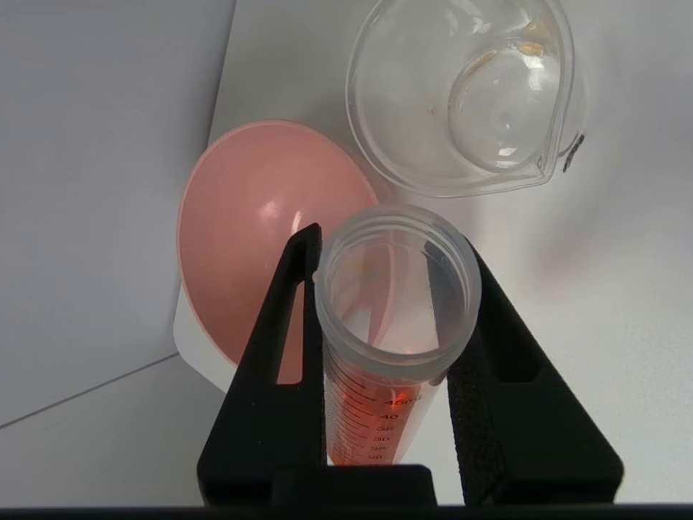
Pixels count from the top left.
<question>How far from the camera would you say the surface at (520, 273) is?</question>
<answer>10.5in</answer>
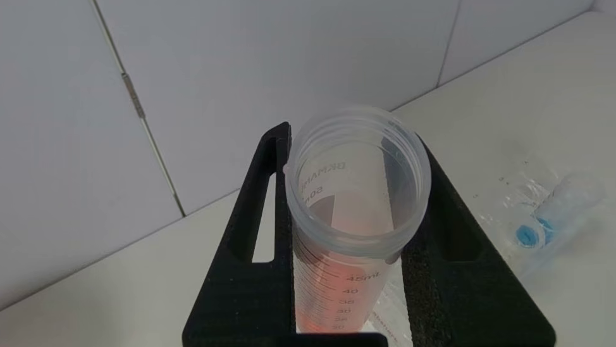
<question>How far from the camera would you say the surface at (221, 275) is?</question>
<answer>3.1in</answer>
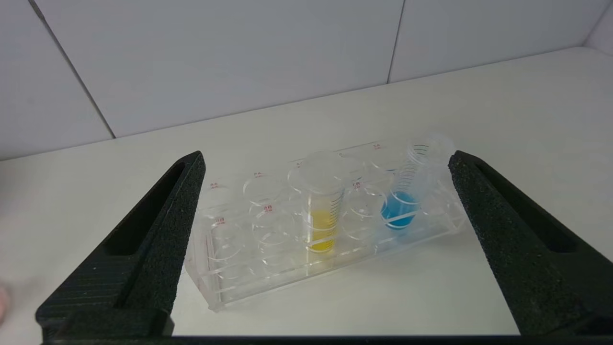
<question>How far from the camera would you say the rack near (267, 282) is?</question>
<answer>10.7in</answer>
